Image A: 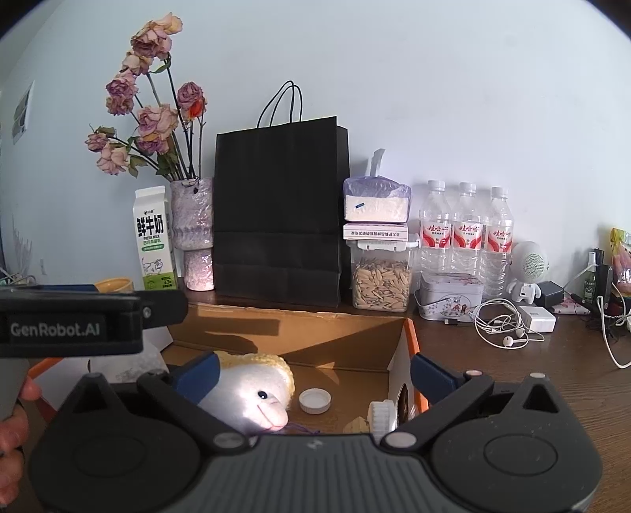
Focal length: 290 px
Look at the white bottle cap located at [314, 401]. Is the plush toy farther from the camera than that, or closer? Closer.
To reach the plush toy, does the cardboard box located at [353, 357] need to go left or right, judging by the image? Left.
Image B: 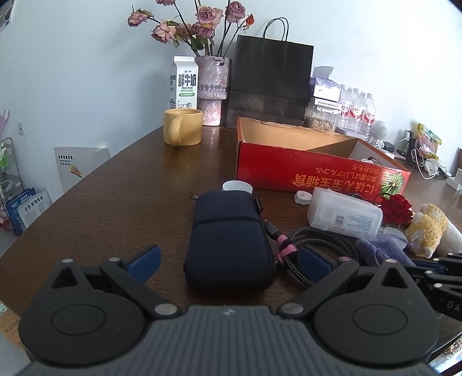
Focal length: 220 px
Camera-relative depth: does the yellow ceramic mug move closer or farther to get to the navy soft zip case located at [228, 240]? Closer.
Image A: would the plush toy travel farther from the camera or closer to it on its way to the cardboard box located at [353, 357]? Farther.
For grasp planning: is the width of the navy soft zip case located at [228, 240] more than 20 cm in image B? No.
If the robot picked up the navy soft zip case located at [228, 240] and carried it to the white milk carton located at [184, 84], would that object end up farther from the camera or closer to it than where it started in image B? Farther.
